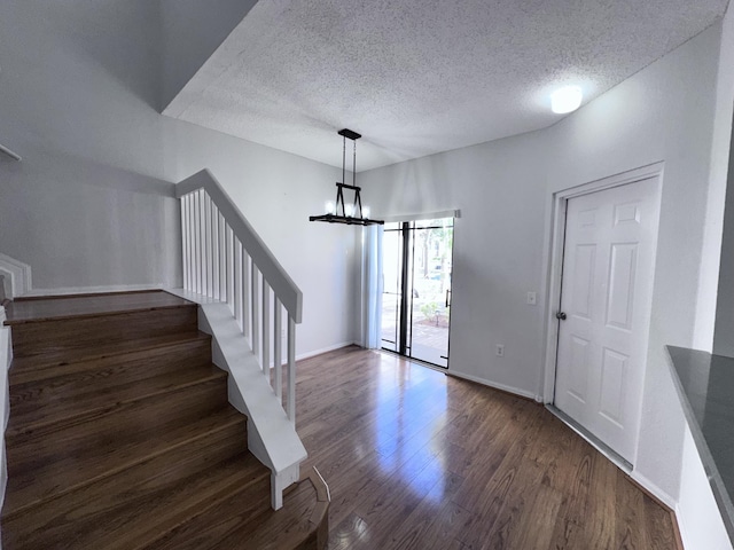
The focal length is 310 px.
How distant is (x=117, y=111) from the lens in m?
2.48

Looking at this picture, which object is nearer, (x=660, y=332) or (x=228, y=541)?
(x=228, y=541)

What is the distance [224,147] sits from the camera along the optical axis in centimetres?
318

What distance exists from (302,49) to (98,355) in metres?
2.06

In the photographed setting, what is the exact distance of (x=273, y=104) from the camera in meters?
2.57

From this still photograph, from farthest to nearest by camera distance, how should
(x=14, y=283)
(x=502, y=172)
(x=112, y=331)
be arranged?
(x=502, y=172), (x=14, y=283), (x=112, y=331)

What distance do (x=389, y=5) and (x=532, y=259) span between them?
2.40m

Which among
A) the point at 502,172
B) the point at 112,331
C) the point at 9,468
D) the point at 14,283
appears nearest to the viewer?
the point at 9,468

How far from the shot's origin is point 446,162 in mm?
3580

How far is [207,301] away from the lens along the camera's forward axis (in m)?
2.16

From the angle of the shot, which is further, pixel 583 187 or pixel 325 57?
pixel 583 187

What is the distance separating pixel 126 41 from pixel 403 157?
2783 millimetres

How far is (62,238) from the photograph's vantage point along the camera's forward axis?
2.29 metres

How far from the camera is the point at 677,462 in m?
1.75

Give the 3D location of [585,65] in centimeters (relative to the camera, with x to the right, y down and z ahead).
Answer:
(139, -133, 195)

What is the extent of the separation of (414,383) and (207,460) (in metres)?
2.30

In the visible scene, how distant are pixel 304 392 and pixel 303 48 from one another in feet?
9.30

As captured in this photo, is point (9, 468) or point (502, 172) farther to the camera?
point (502, 172)

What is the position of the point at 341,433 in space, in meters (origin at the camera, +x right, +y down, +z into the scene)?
(-0.20, 1.24, 2.41)

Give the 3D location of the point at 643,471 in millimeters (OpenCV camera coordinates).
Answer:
(1736, 1233, 1928)

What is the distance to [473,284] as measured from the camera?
3426 mm

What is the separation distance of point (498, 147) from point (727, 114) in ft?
6.23

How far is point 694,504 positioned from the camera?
1465 mm
